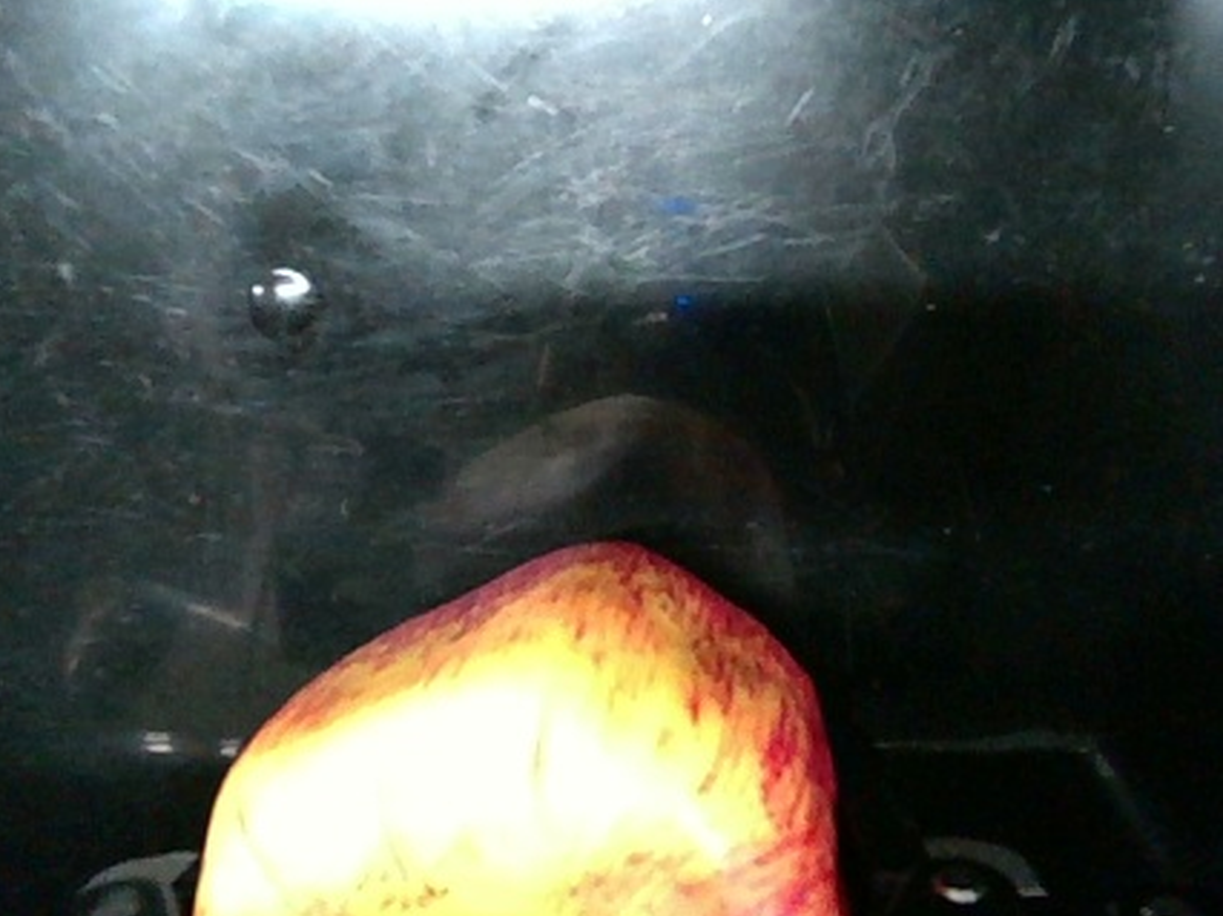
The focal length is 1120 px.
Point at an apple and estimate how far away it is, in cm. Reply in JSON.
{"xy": [529, 793], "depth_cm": 10.6}
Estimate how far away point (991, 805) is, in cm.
15.7
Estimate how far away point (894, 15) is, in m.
0.139
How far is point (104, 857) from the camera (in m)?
0.164
